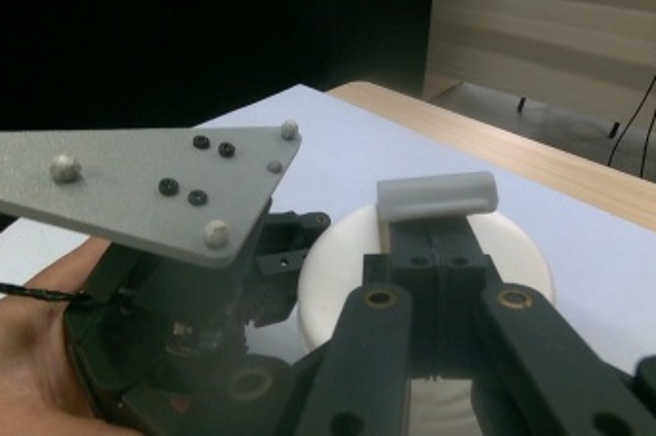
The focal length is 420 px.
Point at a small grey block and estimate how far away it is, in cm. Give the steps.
Pixel: (438, 194)
Opposite edges: (377, 202), (495, 190)
Span in pixels = √((495 − 377)² + (202 − 190)²) = 119 px
True span ≈ 2.8 cm
Depth = focal length × true span ÷ span in pixels = 420 × 2.8 ÷ 119 = 9.9 cm
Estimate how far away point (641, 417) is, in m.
0.046
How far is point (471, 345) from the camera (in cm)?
8.2
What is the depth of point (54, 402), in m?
0.126
